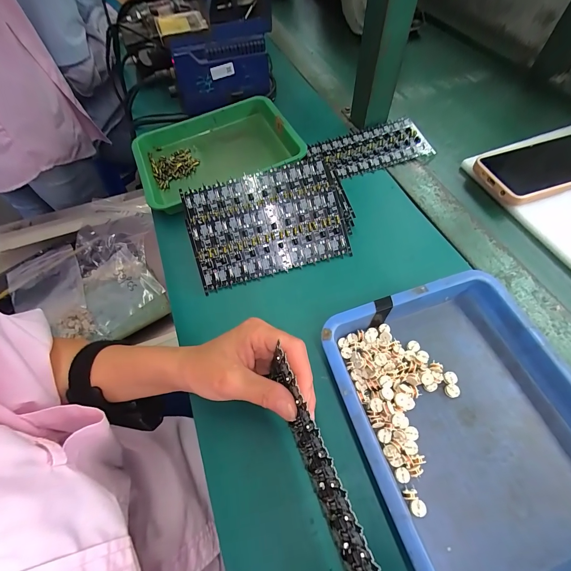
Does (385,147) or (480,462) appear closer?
(480,462)

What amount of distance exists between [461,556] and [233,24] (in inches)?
24.60

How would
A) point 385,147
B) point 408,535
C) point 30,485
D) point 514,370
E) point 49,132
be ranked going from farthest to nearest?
point 49,132, point 385,147, point 514,370, point 408,535, point 30,485

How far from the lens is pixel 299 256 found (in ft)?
1.053

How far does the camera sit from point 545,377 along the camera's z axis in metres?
0.241

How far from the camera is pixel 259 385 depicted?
19.8 cm

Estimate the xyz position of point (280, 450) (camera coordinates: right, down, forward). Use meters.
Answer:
(-0.004, 0.132, 0.236)

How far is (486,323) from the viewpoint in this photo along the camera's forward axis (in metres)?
0.274

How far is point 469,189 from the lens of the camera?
15.30 inches

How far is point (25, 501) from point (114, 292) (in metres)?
0.404

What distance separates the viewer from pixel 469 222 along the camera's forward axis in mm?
340

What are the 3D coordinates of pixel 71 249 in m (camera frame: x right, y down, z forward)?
(-0.411, -0.069, 0.565)

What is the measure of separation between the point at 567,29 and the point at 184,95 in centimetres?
59.6

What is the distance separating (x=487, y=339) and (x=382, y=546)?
0.187 m

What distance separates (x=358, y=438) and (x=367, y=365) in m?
0.058

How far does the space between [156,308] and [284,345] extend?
1.254 ft

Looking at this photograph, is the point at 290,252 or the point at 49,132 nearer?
the point at 290,252

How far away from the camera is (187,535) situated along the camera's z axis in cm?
29.3

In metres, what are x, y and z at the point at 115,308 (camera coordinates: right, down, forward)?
(-0.292, 0.040, 0.504)

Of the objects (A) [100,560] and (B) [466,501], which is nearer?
(A) [100,560]

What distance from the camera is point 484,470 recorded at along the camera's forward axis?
216 millimetres

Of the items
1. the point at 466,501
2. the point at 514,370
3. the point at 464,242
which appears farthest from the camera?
the point at 464,242

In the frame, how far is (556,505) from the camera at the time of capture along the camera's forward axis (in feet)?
0.671
